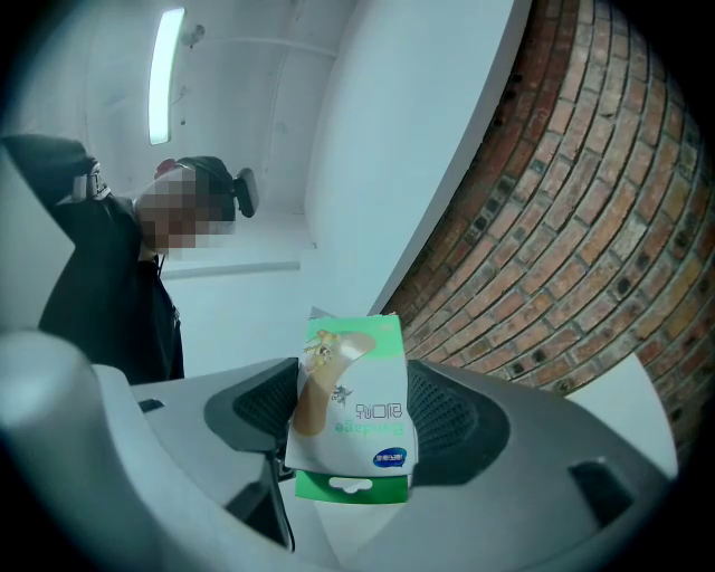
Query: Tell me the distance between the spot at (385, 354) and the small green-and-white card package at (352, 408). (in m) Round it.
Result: 0.04 m
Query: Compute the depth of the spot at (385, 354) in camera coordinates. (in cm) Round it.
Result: 10 cm
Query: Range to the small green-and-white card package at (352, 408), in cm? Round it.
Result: 8 cm
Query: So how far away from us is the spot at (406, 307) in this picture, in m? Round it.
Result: 0.82 m
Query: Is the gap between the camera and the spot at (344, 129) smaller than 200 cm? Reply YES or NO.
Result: YES
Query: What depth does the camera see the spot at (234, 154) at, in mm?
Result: 1315 mm
